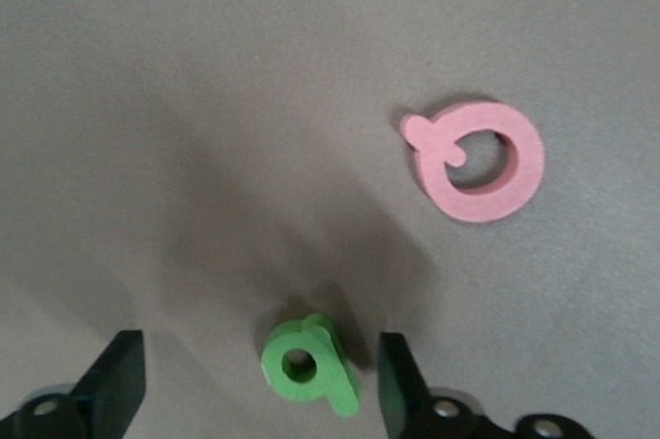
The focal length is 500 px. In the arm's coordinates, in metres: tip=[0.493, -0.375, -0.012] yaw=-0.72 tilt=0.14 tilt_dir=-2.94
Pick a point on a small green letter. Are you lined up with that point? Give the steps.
Small green letter: at (310, 364)
Spot straight below the gripper: (260, 368)
Error right in the picture ~ 0.016 m
Error up in the picture ~ 0.005 m
Picture right, in the arm's axes = (cos(yaw), sin(yaw)) = (cos(-0.72), sin(-0.72)) = (0.752, -0.659)
Picture up, in the arm's axes = (-sin(yaw), cos(yaw)) = (0.659, 0.752)
Move = error right * picture right + error up * picture up = 0.016 * (0.752, -0.659) + 0.005 * (0.659, 0.752) = (0.015, -0.007) m
New position = tip + move = (0.493, -0.375) + (0.015, -0.007) = (0.508, -0.382) m
Distance to move = sqrt(0.015**2 + (-0.007)**2) = 0.017 m
Lined up (within 0.02 m)? 0.017 < 0.02, so yes
